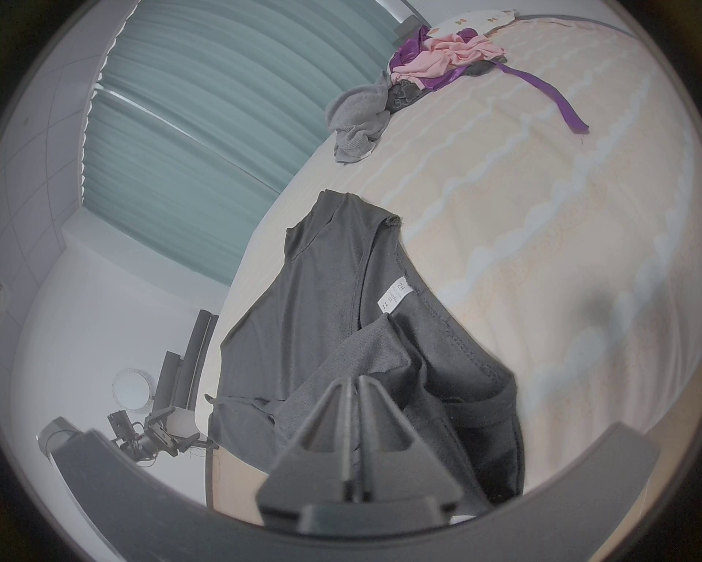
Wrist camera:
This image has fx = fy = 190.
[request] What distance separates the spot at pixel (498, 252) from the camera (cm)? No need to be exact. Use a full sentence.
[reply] Seen from the camera, the spot at pixel (498, 252) lies at a depth of 10 centimetres.
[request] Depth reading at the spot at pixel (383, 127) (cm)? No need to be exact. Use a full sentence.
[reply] The spot at pixel (383, 127) has a depth from the camera of 35 centimetres.
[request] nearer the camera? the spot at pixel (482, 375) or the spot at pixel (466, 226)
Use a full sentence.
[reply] Comparing how far the spot at pixel (482, 375) and the spot at pixel (466, 226) are from the camera, the nearer is the spot at pixel (482, 375).
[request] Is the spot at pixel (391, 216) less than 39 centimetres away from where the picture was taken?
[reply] yes
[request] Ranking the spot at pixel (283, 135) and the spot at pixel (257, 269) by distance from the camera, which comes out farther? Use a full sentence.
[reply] In terms of distance to the camera, between the spot at pixel (283, 135) and the spot at pixel (257, 269) the larger belongs to the spot at pixel (283, 135).
